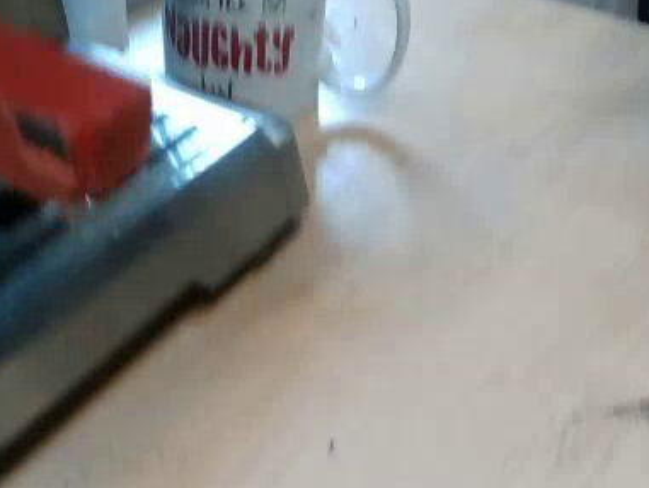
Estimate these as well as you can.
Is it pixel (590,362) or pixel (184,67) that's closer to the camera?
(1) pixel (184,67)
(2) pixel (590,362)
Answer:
2
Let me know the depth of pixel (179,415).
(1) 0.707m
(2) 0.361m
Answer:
2
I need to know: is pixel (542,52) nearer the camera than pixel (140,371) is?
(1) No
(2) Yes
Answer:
1
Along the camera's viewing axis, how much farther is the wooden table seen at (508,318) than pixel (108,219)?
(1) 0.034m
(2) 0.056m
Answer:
2
